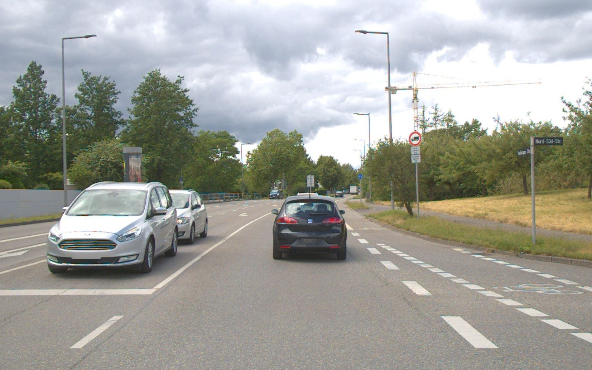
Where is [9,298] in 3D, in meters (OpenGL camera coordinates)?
(-4.13, -1.57, -8.41)

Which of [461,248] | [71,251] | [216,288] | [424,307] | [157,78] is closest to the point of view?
[424,307]

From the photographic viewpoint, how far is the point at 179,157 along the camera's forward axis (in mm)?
66881

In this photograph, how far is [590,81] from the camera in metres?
24.8

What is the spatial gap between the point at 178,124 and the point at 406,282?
61.8 meters

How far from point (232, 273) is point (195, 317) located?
3.95 meters

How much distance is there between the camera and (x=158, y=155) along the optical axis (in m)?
65.7

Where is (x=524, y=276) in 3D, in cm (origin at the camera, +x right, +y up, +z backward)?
(429, -164, -1076)

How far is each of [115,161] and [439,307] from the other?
4603 centimetres

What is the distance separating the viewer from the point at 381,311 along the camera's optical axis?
7.57 meters

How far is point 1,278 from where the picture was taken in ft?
33.8

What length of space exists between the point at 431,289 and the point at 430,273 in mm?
1928

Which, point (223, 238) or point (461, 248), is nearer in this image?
point (461, 248)

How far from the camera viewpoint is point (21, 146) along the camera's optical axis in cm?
7208

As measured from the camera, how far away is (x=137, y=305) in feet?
25.7

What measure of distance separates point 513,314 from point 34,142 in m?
70.2

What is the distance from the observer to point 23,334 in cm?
636

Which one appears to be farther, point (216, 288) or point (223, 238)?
point (223, 238)

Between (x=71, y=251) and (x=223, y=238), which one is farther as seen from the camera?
(x=223, y=238)

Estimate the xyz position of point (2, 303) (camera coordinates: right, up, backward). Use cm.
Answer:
(-406, -157, -807)

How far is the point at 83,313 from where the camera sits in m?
7.29

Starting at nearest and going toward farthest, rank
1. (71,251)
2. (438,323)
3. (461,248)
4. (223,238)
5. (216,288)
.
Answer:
(438,323) → (216,288) → (71,251) → (461,248) → (223,238)

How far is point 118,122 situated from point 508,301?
68059 millimetres
